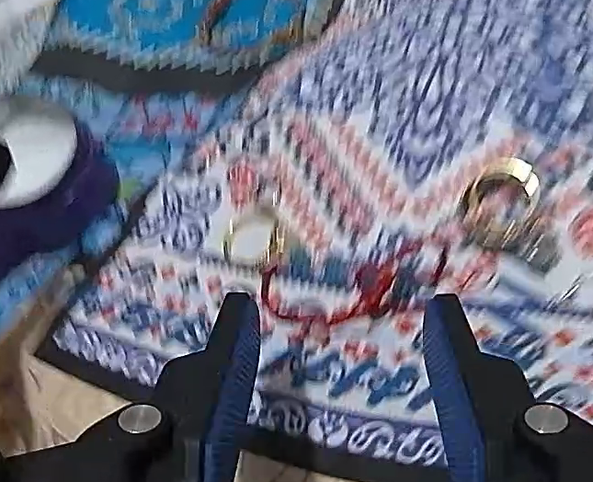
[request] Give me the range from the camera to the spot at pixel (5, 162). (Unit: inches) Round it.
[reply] 6 inches.
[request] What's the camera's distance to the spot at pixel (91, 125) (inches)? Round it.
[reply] 12 inches.
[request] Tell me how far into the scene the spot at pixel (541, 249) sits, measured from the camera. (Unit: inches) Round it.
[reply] 6 inches.
